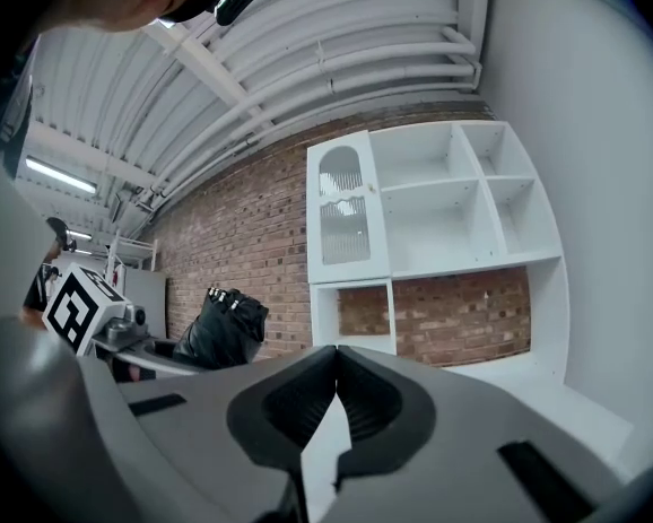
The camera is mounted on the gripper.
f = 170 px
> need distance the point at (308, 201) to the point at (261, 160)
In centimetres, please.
101.5 centimetres.
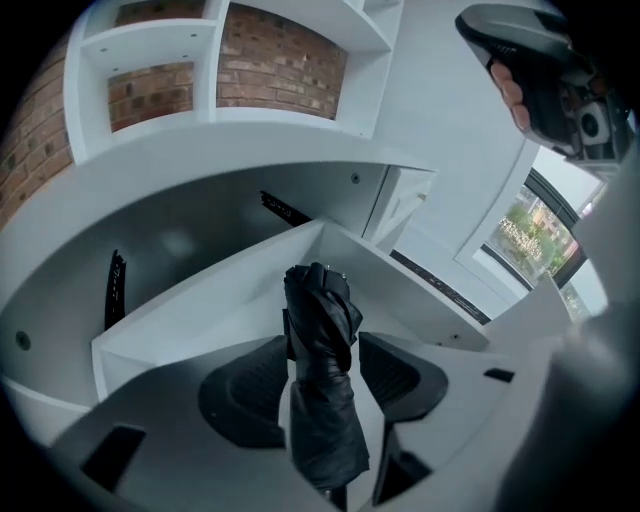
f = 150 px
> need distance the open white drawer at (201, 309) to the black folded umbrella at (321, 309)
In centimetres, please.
16.8 centimetres.
